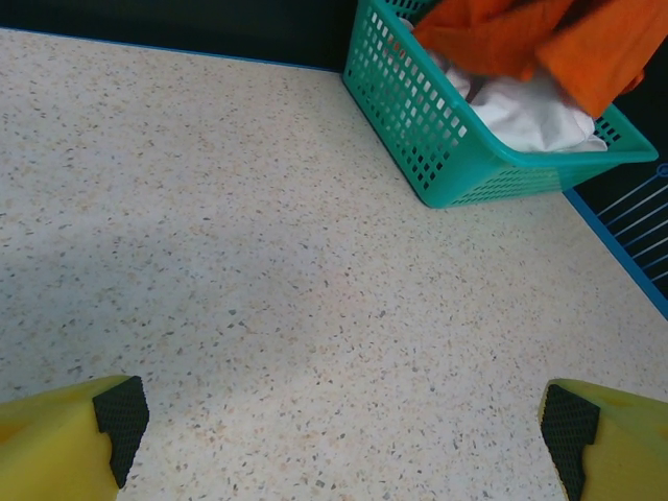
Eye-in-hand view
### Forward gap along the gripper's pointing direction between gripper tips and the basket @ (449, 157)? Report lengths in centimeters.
About 27.5 centimeters.

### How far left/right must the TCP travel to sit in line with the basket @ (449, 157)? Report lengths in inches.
3.6 inches right.

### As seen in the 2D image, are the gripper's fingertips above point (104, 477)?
Yes.

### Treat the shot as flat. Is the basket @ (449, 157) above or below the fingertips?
Above.

